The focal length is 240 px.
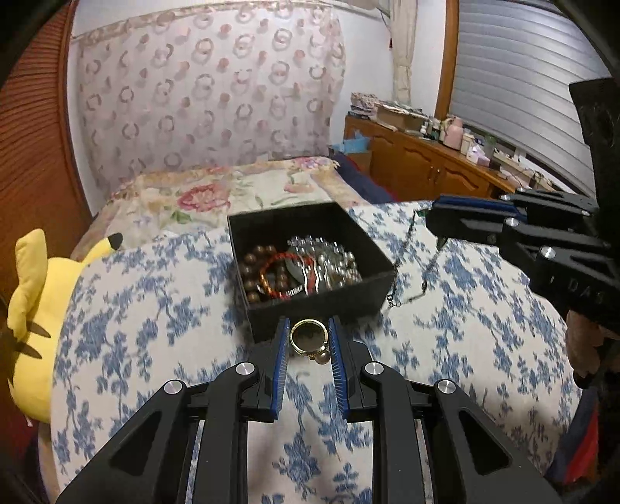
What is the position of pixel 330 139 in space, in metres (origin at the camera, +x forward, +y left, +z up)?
(2.070, -0.202, 1.198)

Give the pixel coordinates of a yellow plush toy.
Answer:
(35,310)

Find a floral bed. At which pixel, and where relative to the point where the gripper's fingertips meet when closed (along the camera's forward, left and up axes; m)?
[217, 194], offset (0.868, 0.420, 0.353)

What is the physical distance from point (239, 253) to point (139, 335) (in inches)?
5.62

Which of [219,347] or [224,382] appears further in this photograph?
[219,347]

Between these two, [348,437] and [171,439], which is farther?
[348,437]

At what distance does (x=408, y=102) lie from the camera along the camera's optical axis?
1.63m

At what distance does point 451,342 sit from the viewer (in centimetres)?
20.3

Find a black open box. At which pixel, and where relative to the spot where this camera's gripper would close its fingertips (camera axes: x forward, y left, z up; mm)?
[322, 300], offset (46, -10, 7)

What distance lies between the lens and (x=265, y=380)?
75mm

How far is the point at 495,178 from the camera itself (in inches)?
37.20

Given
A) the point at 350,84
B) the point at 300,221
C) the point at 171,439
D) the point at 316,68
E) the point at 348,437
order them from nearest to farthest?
1. the point at 171,439
2. the point at 348,437
3. the point at 300,221
4. the point at 316,68
5. the point at 350,84

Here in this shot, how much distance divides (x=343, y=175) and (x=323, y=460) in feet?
4.26

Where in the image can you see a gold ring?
(306, 336)

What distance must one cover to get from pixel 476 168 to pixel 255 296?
4.590 ft

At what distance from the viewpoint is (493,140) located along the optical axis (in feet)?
3.56

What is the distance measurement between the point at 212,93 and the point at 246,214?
6.111 ft

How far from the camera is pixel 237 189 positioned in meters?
1.05

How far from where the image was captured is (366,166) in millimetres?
1816

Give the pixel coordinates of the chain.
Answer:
[424,285]

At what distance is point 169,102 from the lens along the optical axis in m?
1.29

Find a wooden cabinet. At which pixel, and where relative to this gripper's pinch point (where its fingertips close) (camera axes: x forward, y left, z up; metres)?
(419, 166), offset (1.273, -0.743, 0.694)

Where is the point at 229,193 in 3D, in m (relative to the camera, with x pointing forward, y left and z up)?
(1.009, 0.366, 0.321)
